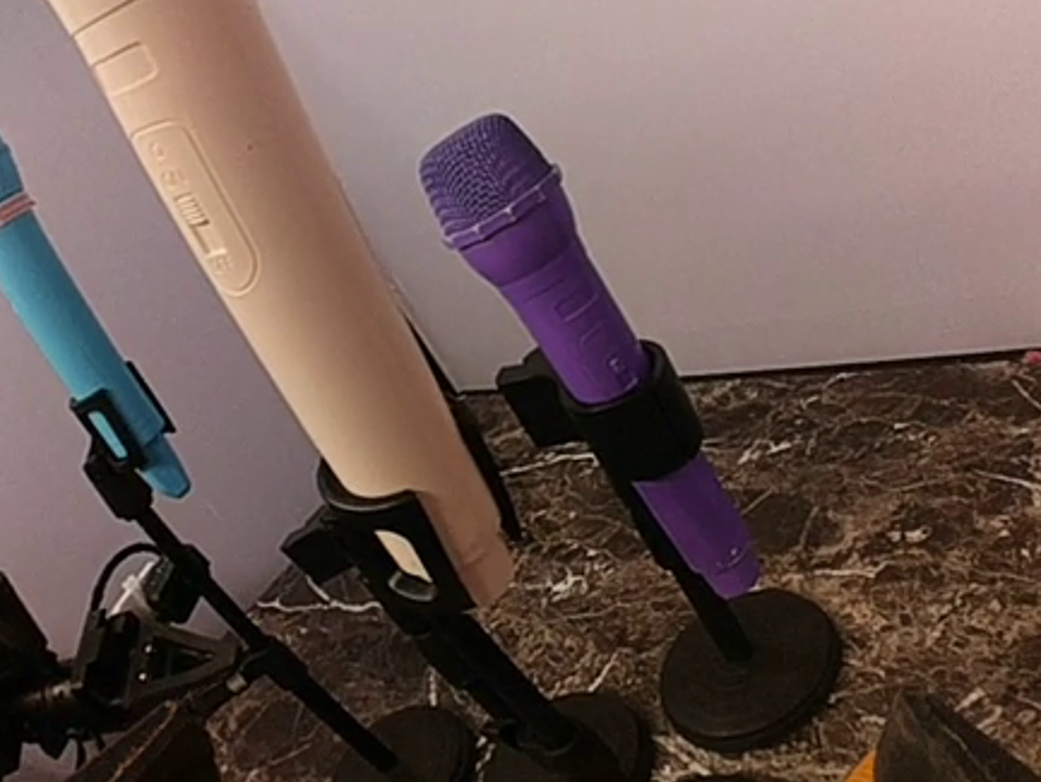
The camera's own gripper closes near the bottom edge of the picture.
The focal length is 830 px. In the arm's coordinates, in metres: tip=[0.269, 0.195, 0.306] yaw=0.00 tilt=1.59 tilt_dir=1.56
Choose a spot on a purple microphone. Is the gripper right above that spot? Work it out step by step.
Purple microphone: at (498, 198)
Where the gripper would land: below the image
Offset right in the image ≈ -0.009 m
Offset up in the image ≈ 0.209 m
Image right, in the arm's axes = (cos(yaw), sin(yaw)) = (cos(0.00), sin(0.00)) = (1.000, 0.000)
Image up, in the arm's axes = (-sin(yaw), cos(yaw)) = (0.000, 1.000)
Move = offset right * image right + offset up * image up = -0.009 * (1.000, 0.000) + 0.209 * (0.000, 1.000) = (-0.009, 0.209) m
Target = tip + move = (0.269, 0.195) + (-0.009, 0.209) = (0.260, 0.404) m
Distance to move = sqrt((-0.009)^2 + 0.209^2) = 0.209 m
Lined up (within 0.02 m)? 0.209 >= 0.02, so no
